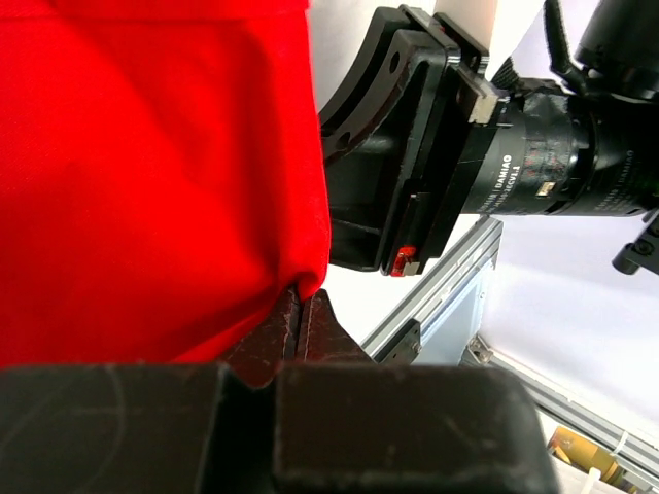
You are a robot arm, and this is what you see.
Prompt: Depth comparison between the point at x=413, y=127 and the point at x=488, y=267: which is farther?
Response: The point at x=488, y=267

Prompt: Would you say the point at x=232, y=101 is behind the point at x=413, y=170, depth-wise, from the camera's view?
Response: No

Prompt: Estimate the distance between the camera and the point at x=402, y=149. Give it in inches.
Response: 6.0 in

Prompt: depth of the point at x=647, y=171
Give it in inches.
Response: 6.8 in

